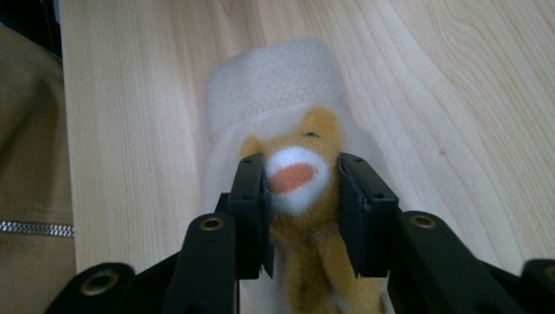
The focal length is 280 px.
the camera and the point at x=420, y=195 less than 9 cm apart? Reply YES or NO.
NO
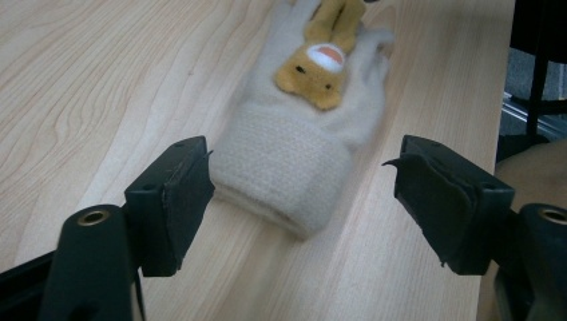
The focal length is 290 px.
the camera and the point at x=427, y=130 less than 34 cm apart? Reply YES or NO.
YES
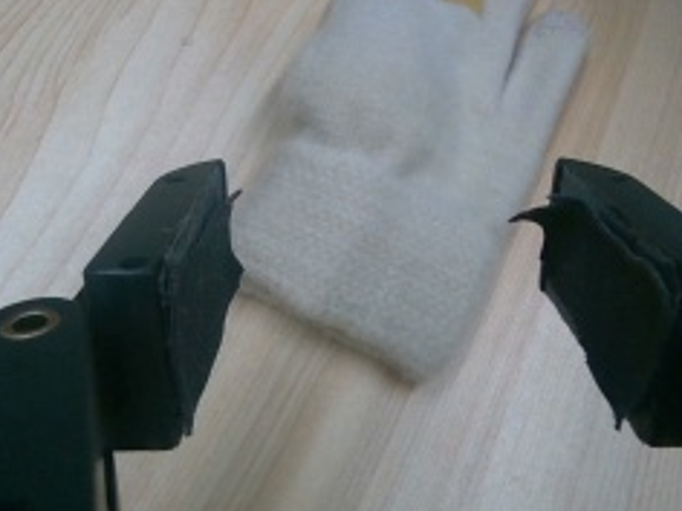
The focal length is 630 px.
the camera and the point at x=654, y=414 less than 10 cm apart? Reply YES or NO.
YES
